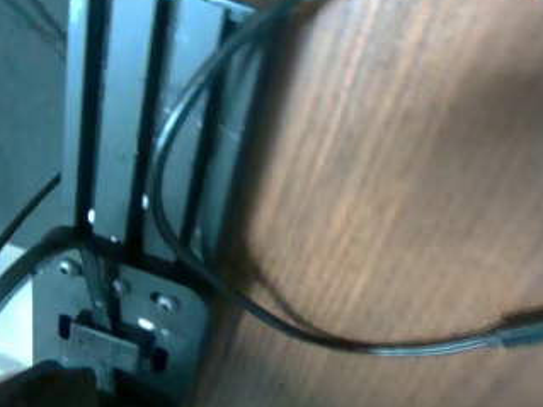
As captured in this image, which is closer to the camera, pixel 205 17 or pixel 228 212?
pixel 205 17

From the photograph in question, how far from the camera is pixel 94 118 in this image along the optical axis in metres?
0.191

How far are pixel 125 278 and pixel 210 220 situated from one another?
4.0cm

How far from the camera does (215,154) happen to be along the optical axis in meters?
0.187

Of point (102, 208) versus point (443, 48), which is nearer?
point (443, 48)

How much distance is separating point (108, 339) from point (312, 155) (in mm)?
107

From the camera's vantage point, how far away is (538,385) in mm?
230

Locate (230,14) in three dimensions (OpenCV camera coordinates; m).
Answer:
(-0.011, -0.054, 0.160)

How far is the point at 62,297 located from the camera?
0.200 m

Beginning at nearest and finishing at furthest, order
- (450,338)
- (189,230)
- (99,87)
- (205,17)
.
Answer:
(205,17) → (99,87) → (189,230) → (450,338)

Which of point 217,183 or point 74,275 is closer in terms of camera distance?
point 217,183

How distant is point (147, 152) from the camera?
194 mm

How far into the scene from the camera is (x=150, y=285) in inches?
8.37

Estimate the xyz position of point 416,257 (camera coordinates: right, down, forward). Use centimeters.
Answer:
(5.7, 2.1, 21.1)

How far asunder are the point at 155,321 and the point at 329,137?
9.8cm

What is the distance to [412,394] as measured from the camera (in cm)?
25.2

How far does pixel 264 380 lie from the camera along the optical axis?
0.272m

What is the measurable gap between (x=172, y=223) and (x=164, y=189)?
1.4 centimetres

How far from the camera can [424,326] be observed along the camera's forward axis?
22.8 centimetres

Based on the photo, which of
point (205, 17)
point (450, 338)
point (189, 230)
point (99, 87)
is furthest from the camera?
point (450, 338)

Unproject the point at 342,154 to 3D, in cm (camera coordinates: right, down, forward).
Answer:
(2.6, -1.8, 19.5)

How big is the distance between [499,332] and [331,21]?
138 mm

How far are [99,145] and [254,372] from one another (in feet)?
0.443
